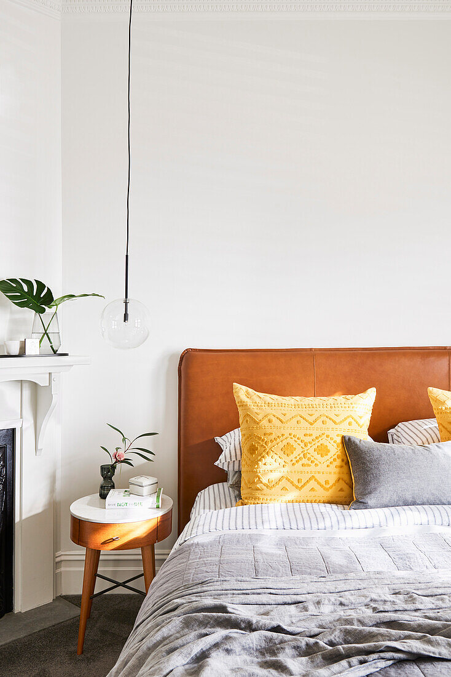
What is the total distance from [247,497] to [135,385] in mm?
946

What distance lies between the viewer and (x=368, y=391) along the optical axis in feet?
7.76

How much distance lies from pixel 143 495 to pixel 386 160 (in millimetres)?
2083

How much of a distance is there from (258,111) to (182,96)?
41 cm

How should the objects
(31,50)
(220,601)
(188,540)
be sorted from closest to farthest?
(220,601) < (188,540) < (31,50)

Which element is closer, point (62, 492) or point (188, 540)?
point (188, 540)

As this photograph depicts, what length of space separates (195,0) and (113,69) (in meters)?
0.55

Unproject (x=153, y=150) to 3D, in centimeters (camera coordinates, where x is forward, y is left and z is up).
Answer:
(272, 38, 98)

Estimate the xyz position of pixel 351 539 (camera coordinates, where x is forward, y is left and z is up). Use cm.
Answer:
(173, -42, -67)

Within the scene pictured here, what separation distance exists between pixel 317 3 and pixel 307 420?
7.09 ft

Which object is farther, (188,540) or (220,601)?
(188,540)

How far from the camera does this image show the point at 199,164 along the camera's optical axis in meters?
2.73

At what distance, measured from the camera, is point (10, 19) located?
2.54 meters

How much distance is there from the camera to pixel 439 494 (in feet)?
6.39

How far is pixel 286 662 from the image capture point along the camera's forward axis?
3.43 feet

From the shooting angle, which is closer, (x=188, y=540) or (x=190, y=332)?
(x=188, y=540)

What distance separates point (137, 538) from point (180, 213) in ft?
5.21

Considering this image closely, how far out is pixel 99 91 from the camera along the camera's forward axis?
2.72 m

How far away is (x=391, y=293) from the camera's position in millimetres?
2752

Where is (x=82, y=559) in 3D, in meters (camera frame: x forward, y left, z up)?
(2.69, 0.74, -1.13)

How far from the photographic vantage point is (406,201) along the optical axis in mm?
2760

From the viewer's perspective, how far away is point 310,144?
9.01 ft

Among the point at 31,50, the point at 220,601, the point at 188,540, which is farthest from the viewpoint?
the point at 31,50
